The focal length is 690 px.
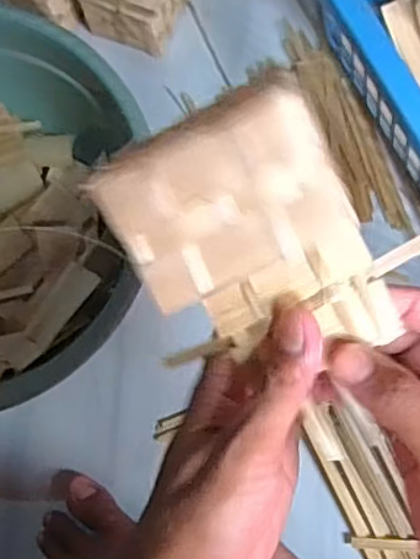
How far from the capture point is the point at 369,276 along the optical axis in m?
0.288

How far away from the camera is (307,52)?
0.622 meters

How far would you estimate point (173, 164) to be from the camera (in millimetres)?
221

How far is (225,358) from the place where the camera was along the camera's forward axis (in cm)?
29.9

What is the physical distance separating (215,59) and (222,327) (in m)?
0.410

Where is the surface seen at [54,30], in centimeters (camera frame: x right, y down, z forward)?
(-11.1, -17.7, 54.2)

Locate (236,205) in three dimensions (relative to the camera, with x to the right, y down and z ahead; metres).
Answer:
(0.009, -0.022, 0.224)

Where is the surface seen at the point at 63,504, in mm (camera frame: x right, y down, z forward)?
(-122, 189, 564)

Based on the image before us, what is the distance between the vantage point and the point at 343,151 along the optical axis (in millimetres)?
584

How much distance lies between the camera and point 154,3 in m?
0.593

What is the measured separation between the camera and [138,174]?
221 millimetres

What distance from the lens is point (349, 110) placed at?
23.36 inches

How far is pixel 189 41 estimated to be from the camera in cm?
64.6
